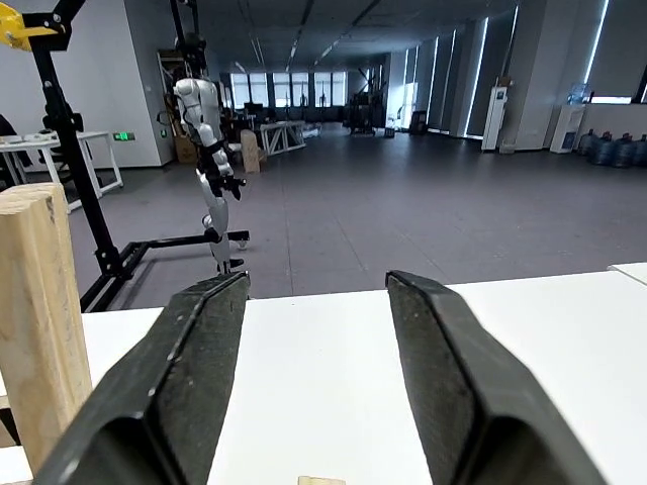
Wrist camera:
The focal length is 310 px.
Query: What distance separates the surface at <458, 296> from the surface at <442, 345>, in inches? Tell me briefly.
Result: Around 0.6 inches.
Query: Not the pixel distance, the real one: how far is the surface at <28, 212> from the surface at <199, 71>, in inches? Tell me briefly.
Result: ~64.0 inches
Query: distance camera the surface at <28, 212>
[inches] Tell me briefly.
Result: Looks like 4.4 inches.
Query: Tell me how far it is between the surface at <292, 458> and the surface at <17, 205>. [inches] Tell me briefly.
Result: Roughly 10.2 inches in a straight line.
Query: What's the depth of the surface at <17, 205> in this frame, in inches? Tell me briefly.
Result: It's about 4.4 inches away.
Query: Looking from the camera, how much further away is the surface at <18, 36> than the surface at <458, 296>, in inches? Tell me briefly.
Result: 43.3 inches more distance.
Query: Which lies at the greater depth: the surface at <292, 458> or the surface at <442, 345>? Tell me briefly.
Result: It's the surface at <292, 458>.
